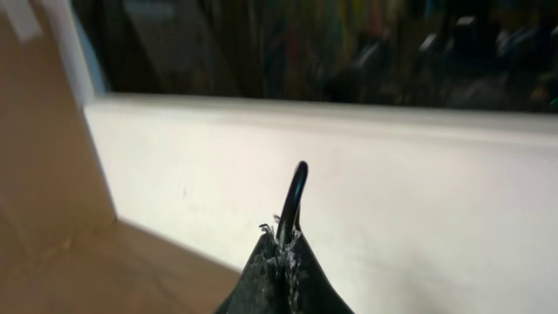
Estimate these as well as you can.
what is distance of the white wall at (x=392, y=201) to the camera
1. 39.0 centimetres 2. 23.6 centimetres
1. 39.0 centimetres

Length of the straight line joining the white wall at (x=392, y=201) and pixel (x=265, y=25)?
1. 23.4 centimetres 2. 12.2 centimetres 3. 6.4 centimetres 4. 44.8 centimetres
4. 44.8 centimetres

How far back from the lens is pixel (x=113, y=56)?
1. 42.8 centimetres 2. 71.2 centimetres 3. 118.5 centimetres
2. 71.2 centimetres

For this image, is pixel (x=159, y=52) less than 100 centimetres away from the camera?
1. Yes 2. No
1. Yes

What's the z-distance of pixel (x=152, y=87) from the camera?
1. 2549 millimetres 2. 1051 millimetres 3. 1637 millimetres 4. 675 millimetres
4. 675 millimetres

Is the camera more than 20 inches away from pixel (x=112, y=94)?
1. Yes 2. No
1. Yes

